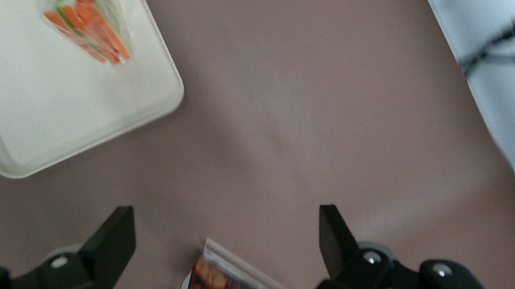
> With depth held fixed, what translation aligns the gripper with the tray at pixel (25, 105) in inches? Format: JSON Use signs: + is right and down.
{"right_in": -11.4, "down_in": -0.3}
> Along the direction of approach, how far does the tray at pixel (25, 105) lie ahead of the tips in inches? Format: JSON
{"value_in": 10.8}
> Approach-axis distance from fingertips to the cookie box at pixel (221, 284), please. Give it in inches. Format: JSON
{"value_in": 9.8}
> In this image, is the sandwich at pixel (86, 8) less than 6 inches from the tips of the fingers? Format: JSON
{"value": false}
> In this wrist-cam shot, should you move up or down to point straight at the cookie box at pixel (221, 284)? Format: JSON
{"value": "down"}
